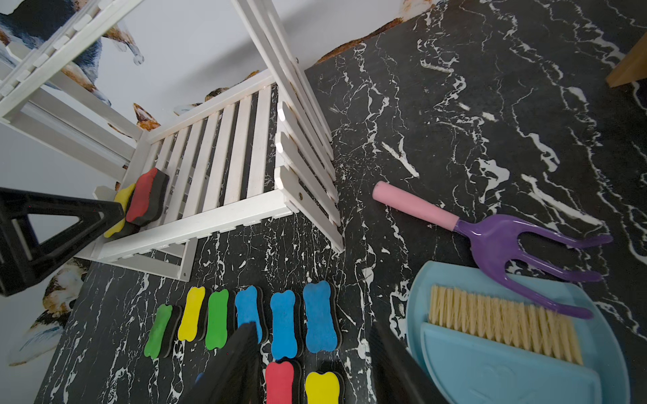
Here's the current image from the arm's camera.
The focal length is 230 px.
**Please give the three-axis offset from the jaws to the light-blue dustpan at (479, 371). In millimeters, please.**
142mm right, 125mm down, 57mm forward.

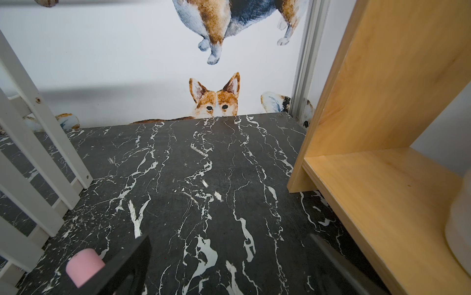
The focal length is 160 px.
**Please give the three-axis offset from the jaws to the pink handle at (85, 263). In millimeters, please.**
150mm left, 84mm down, 39mm forward.

